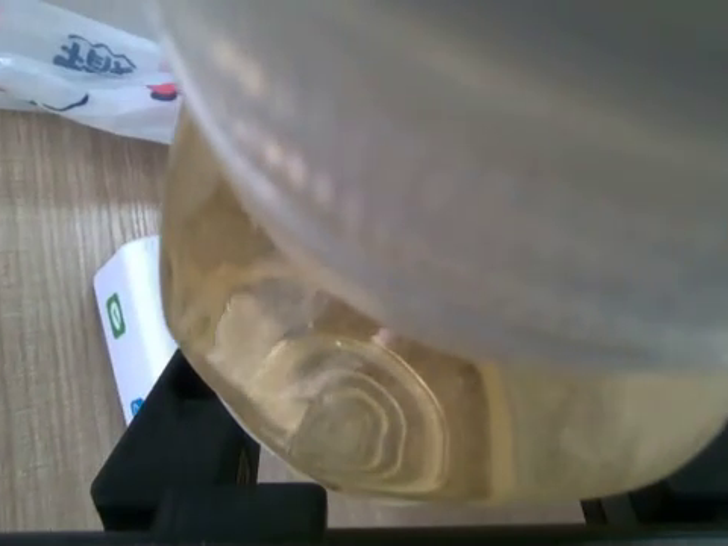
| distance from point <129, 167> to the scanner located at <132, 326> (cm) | 10.3 |
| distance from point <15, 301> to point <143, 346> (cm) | 6.8 |
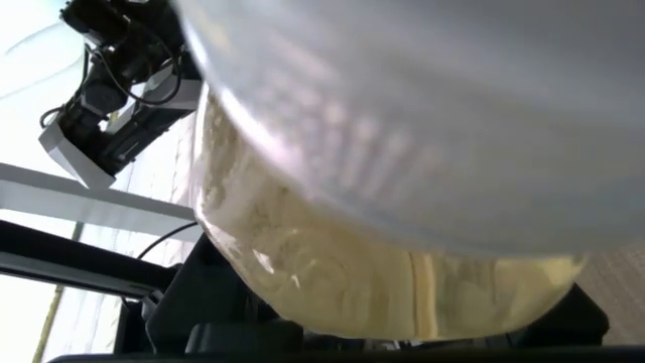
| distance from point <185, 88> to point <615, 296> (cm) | 52.6 |
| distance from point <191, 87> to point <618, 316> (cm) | 52.7 |
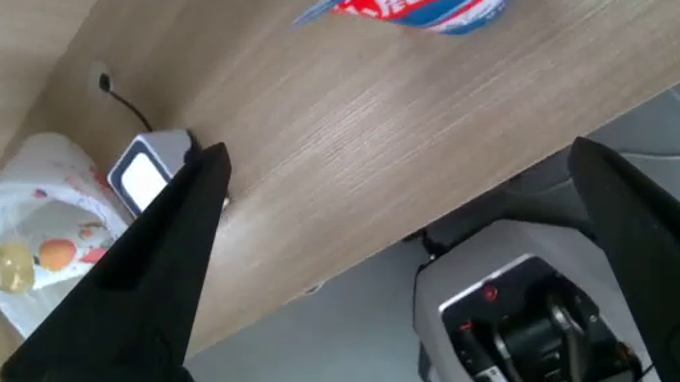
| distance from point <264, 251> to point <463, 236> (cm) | 75.8 |
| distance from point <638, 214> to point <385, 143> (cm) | 33.6 |
